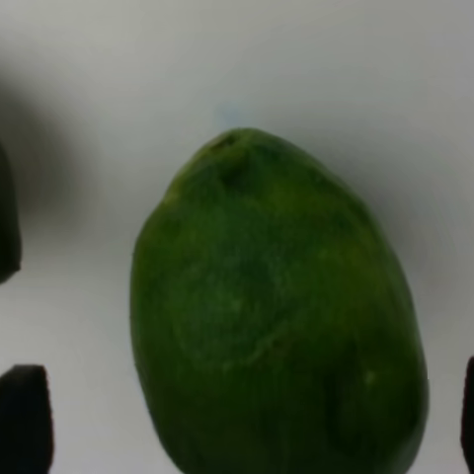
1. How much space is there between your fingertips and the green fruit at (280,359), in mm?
9 mm
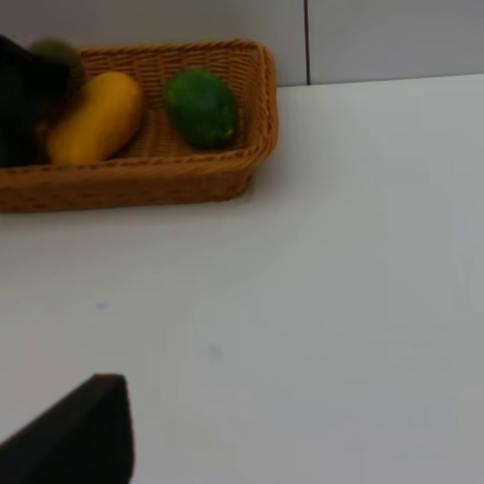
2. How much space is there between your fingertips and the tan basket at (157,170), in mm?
404 mm
